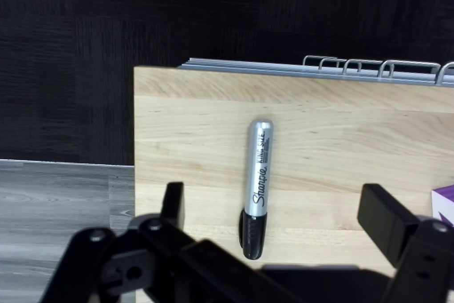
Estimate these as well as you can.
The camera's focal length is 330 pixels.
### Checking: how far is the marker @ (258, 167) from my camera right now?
About 29.3 centimeters.

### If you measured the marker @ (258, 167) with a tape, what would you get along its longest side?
About 13.7 centimeters.

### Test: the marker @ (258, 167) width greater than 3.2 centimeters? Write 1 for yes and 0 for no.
0

